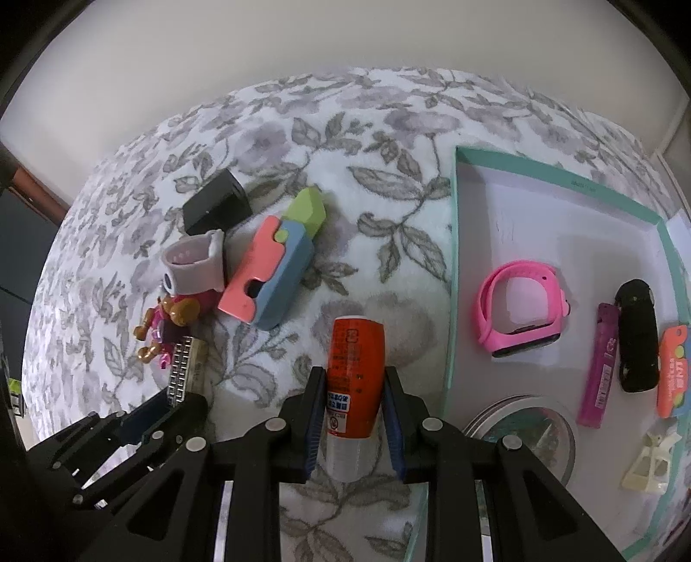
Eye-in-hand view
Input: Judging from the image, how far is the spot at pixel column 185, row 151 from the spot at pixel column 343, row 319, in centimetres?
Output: 33.9 centimetres.
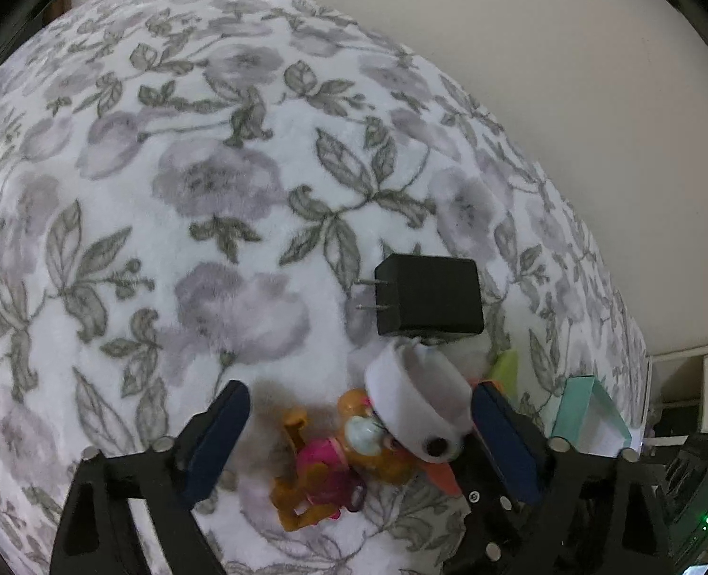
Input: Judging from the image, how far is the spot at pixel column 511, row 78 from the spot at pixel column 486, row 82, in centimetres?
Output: 3.2 centimetres.
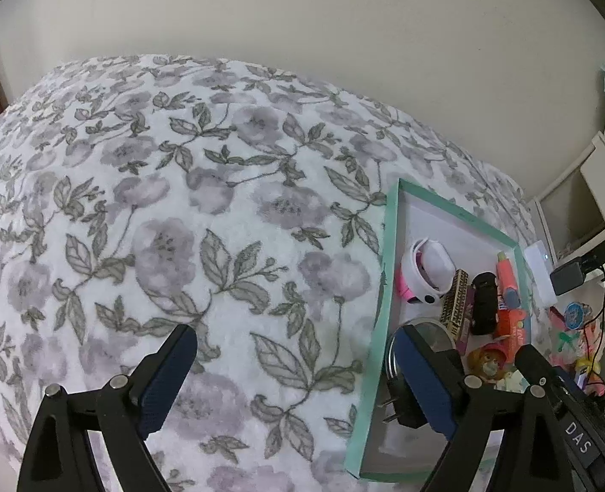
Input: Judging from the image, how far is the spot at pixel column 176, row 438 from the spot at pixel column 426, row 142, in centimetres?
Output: 51.0 centimetres.
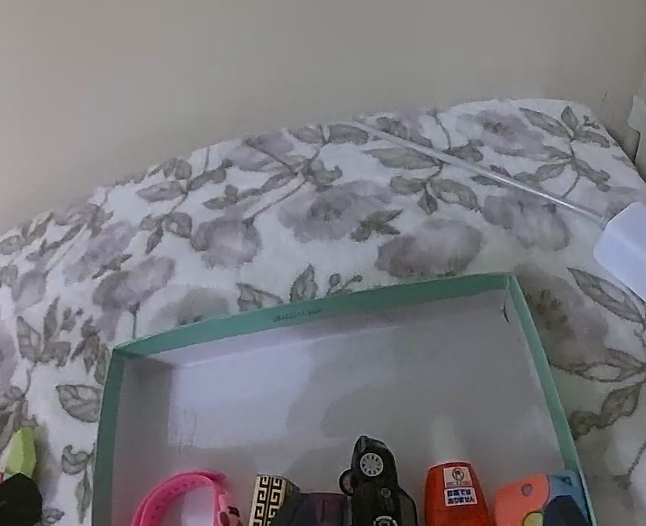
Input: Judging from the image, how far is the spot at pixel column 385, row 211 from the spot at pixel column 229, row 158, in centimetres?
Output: 16.8 centimetres.
